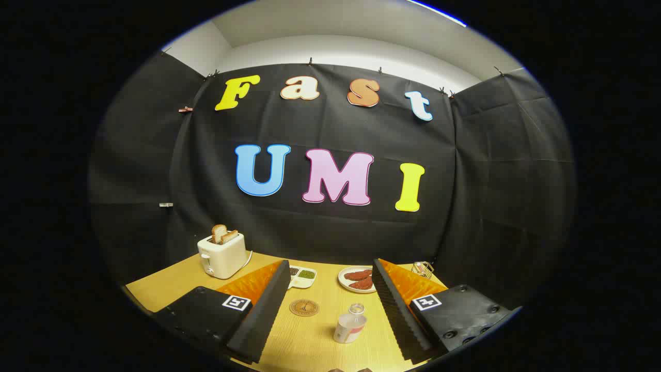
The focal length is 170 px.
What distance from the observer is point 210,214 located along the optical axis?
2.610 ft

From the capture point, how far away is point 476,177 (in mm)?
748

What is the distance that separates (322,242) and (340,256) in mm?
133

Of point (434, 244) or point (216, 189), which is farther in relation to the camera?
point (434, 244)

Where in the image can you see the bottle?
(350,324)

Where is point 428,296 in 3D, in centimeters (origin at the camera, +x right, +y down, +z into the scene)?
(5.1, 6.5, 6.4)

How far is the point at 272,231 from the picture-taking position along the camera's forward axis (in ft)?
2.697

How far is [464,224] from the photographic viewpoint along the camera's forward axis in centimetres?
78.1

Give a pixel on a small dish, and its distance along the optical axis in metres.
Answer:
(302, 275), 0.588 metres

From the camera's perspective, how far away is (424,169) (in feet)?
2.862

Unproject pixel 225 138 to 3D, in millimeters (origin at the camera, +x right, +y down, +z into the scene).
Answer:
(-640, -366, 792)

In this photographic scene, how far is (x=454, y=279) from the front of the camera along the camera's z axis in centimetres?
71.1

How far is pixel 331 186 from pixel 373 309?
2.123ft

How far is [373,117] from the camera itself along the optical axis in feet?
2.782

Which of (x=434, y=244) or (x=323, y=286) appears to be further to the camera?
(x=434, y=244)

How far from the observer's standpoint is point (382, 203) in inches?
33.77

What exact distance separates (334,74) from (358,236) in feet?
3.728

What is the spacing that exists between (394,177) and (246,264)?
882 millimetres

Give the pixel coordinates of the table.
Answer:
[164, 283]

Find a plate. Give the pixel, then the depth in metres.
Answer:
[357, 279], 0.592 metres

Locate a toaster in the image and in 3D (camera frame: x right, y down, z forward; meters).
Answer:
[223,254], at (-0.390, 0.249, 0.458)

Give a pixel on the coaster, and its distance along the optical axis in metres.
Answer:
[303, 308], 0.384 metres
